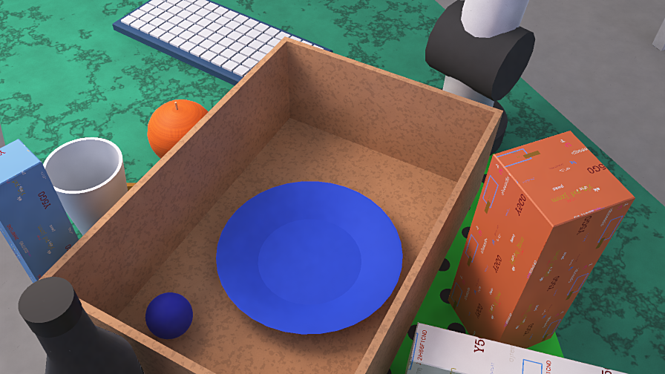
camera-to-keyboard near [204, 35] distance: 88.0 centimeters
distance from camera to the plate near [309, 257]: 64.1 centimeters
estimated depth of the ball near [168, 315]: 55.3 centimeters
